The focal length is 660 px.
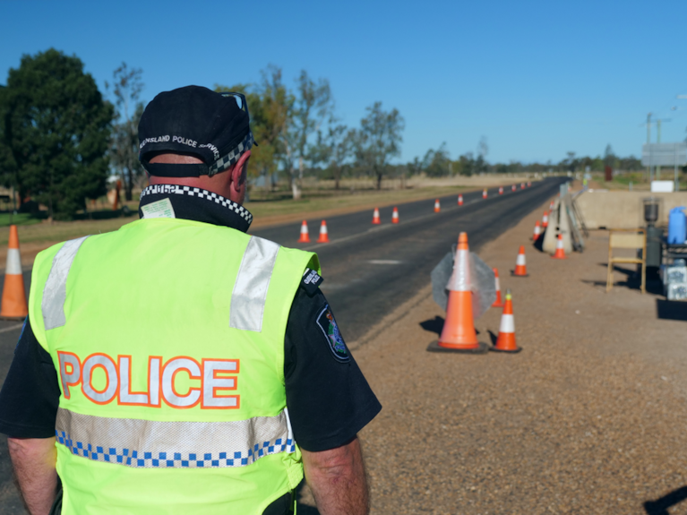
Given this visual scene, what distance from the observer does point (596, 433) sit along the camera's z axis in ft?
15.5

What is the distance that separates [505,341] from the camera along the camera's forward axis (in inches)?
275

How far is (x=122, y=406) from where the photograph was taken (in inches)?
58.4

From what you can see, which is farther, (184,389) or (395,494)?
(395,494)

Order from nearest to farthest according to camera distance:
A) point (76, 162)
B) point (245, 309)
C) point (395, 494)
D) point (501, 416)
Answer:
point (245, 309)
point (395, 494)
point (501, 416)
point (76, 162)

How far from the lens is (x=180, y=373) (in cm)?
145

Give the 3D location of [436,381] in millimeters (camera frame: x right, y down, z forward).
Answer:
(856, 1137, 6040)

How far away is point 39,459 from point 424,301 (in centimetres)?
879

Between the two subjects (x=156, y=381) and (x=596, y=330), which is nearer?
(x=156, y=381)

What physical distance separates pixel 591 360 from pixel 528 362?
64cm

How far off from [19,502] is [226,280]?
3178 millimetres

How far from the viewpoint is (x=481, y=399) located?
5.48 meters

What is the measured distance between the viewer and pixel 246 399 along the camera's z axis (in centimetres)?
146

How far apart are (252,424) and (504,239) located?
19.5 metres

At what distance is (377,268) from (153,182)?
1223 cm

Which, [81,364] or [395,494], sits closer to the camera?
[81,364]

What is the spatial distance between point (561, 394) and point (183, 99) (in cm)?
481

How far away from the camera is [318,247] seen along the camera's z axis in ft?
55.9

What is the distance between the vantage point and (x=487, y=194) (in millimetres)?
56725

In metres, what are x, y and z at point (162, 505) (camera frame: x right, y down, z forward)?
(-0.39, 0.54, 1.42)

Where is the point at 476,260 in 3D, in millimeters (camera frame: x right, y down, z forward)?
(1461, 29, 7195)

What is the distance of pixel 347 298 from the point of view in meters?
10.4

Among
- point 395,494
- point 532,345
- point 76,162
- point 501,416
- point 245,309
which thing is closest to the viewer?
point 245,309
